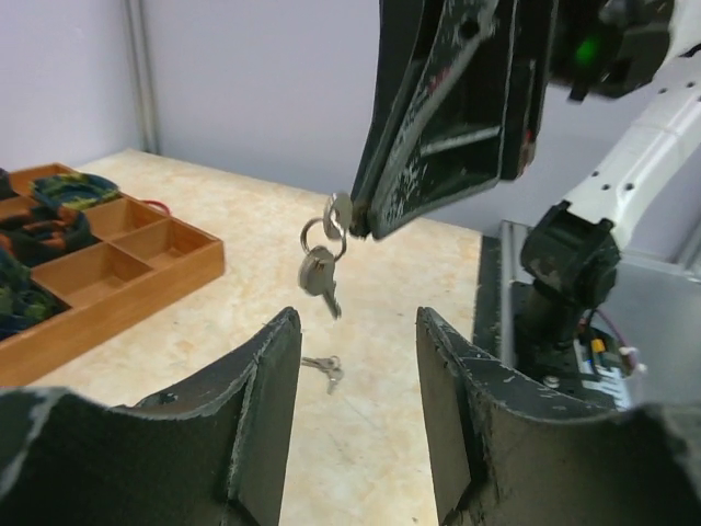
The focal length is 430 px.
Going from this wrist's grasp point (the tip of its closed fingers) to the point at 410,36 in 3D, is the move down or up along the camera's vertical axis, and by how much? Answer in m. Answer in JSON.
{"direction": "up", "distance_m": 0.104}

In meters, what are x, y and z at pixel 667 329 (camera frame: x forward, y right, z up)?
(0.546, 0.402, -0.085)

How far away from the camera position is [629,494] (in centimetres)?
3.9

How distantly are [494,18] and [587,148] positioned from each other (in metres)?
0.613

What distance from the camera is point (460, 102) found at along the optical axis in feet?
0.578

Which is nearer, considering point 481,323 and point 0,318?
point 0,318

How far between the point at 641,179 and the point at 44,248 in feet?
1.905

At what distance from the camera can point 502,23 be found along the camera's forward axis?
0.160 metres

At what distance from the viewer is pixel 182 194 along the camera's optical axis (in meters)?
0.702

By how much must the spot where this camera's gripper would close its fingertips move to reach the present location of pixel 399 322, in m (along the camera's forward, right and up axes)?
(0.346, 0.049, -0.049)

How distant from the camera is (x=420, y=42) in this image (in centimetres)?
15.7

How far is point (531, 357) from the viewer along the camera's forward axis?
0.459 m

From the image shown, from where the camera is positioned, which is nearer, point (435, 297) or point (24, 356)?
point (24, 356)

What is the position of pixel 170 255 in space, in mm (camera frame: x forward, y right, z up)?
(542, -236, 10)

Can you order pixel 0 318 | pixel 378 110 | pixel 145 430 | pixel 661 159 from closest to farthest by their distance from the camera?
pixel 145 430 < pixel 378 110 < pixel 0 318 < pixel 661 159

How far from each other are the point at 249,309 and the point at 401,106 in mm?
371

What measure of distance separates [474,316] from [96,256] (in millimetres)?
442

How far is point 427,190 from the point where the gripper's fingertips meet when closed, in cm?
5.8

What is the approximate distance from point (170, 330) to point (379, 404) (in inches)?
8.84

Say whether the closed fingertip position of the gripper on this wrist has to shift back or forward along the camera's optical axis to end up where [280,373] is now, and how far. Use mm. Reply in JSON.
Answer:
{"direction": "back", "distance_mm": 32}

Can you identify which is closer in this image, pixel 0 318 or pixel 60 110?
pixel 0 318

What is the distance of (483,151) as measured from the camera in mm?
184

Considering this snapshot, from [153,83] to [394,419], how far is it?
79.1 cm

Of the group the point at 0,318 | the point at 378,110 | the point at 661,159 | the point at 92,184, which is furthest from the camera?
the point at 92,184

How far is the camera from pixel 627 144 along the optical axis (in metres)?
0.410

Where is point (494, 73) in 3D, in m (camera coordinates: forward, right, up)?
(0.169, 0.055, 0.076)

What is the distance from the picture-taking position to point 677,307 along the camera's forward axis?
594mm
